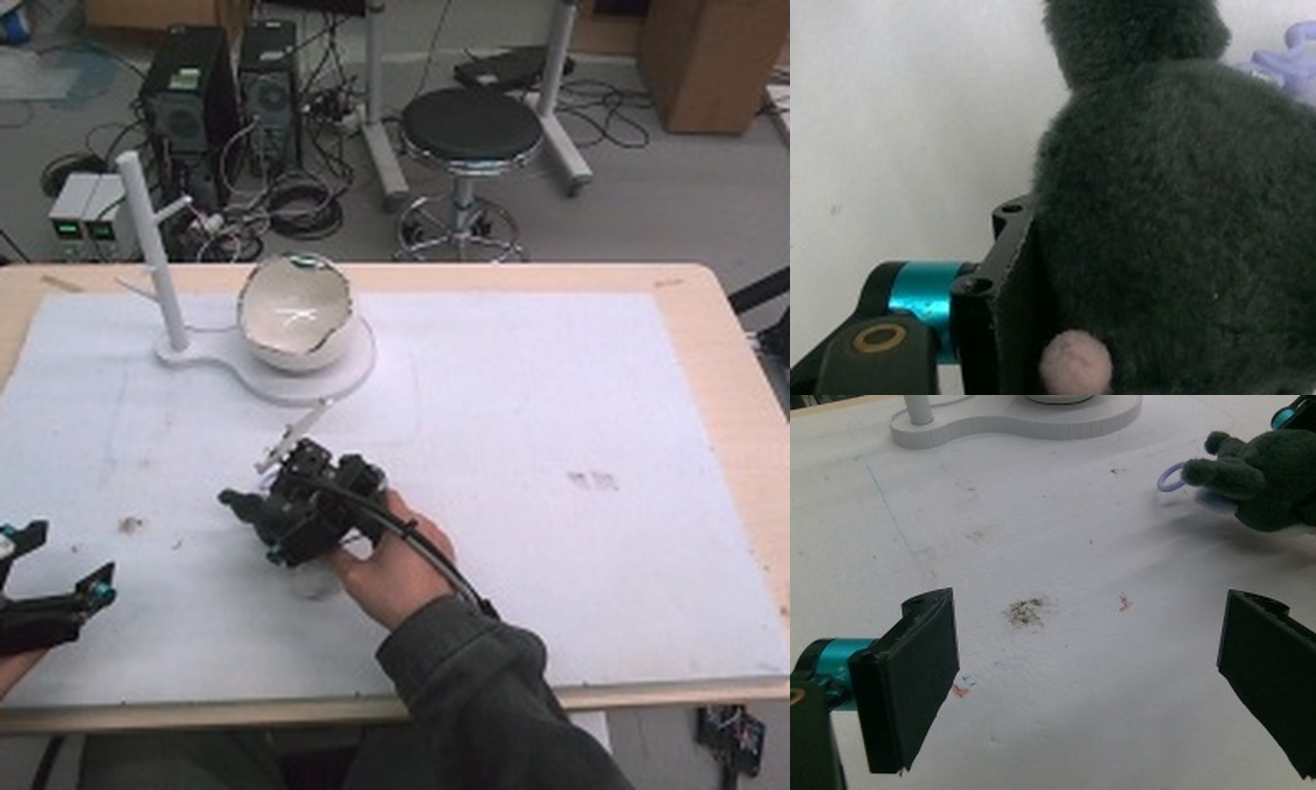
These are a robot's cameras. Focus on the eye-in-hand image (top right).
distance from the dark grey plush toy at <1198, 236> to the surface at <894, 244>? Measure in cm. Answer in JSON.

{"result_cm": 10.0}

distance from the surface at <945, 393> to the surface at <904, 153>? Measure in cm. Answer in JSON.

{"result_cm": 6.7}

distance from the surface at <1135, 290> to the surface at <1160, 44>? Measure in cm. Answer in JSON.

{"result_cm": 3.8}

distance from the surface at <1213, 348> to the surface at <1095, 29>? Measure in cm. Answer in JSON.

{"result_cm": 5.0}

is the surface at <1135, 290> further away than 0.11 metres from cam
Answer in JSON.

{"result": false}

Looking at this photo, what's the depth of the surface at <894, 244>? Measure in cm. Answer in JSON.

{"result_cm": 14.7}

